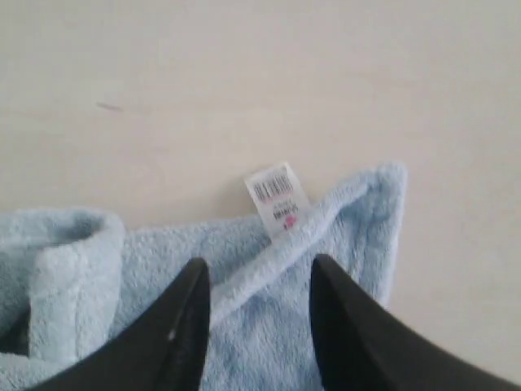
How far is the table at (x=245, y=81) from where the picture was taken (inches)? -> about 9.9 inches
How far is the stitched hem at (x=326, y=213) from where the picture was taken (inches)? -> about 8.9 inches
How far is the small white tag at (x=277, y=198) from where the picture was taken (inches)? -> about 9.2 inches
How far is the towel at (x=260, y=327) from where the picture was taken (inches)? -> about 8.5 inches
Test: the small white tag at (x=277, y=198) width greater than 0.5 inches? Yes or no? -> yes
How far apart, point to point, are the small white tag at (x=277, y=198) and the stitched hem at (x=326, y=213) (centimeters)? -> about 2.9 centimeters
